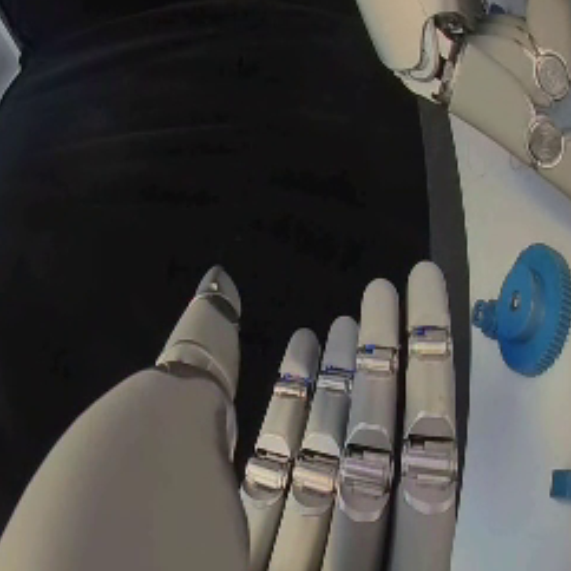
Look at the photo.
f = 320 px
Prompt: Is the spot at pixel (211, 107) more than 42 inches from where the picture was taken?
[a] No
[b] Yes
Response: [a] No

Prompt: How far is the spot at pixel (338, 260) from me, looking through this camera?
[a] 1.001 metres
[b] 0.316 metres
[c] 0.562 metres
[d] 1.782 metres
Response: [c] 0.562 metres

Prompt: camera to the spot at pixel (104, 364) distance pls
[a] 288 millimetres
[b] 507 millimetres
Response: [b] 507 millimetres

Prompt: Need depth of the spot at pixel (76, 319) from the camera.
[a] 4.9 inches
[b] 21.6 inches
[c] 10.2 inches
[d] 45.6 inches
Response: [b] 21.6 inches

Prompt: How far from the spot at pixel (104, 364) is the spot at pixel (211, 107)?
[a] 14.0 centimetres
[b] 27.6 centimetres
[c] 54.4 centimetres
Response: [c] 54.4 centimetres

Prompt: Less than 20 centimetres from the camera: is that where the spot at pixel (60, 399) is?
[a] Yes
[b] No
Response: [b] No

